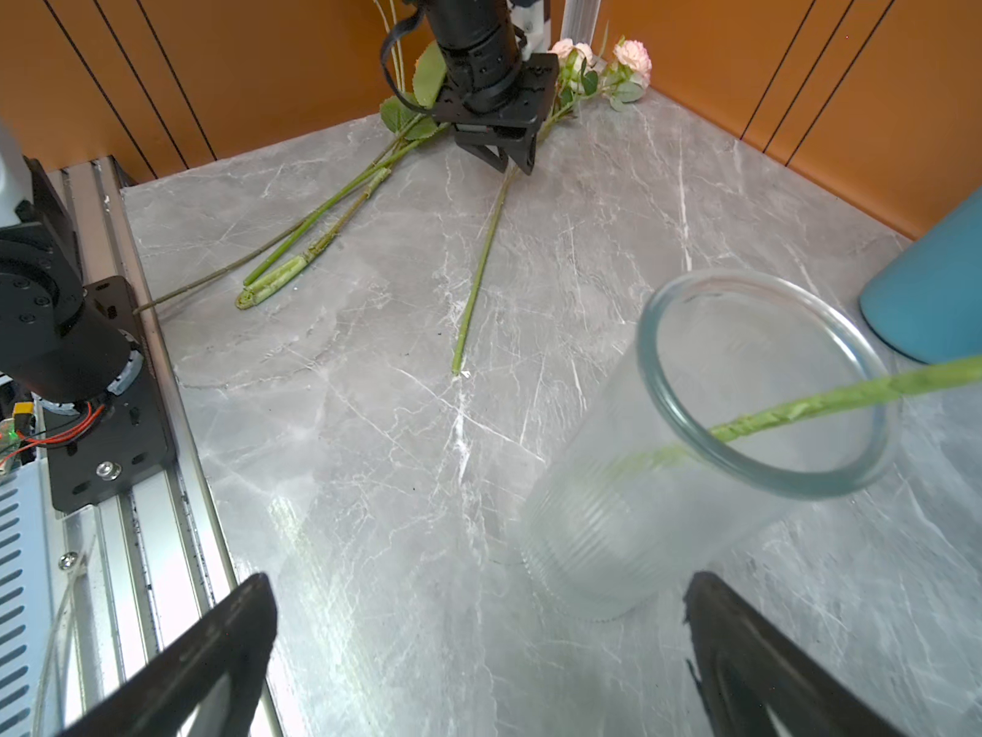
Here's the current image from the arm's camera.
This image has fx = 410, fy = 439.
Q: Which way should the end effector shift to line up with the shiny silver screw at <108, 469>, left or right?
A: left
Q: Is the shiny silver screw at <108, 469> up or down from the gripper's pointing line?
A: down
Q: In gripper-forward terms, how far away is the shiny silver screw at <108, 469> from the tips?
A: 0.158 m
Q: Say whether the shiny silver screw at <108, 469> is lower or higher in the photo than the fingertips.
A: higher
